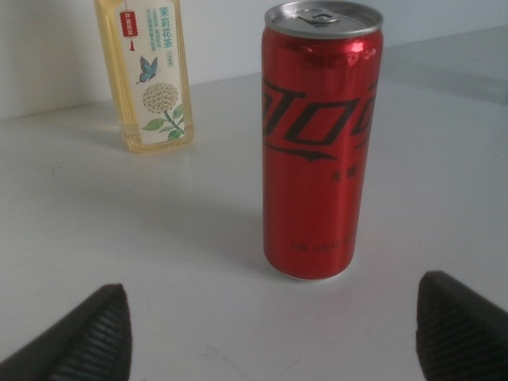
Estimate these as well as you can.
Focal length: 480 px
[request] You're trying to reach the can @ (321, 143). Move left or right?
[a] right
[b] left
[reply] a
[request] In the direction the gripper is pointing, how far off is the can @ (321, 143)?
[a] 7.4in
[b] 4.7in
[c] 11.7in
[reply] b
